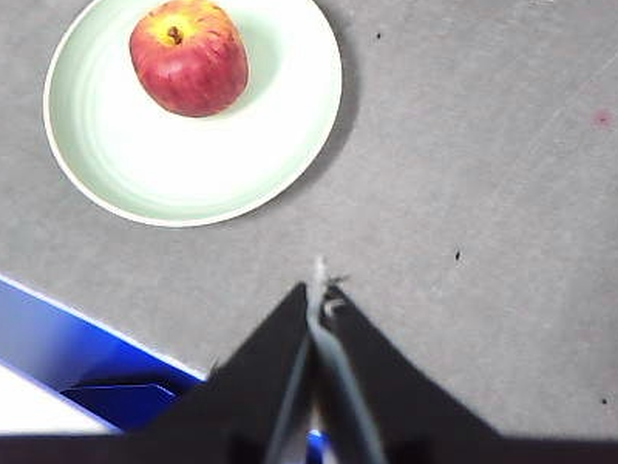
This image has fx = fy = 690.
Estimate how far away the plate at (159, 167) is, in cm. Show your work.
Physical span ≈ 19.8 cm
Opposite edges: (44, 91), (340, 91)
Span in the image = 340 − 44 = 296 px
Distance = focal length × physical span / span in the image = 690 × 19.8 / 296 = 46.2 cm
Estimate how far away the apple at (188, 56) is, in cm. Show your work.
Physical span ≈ 7.4 cm
Opposite edges: (162, 4), (216, 111)
Span in the image = √((216 − 162)² + (111 − 4)²) = 120 px
Distance = focal length × physical span / span in the image = 690 × 7.4 / 120 = 42.5 cm
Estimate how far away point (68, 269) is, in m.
0.447
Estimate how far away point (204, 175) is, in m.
0.458
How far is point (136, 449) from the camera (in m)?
0.057
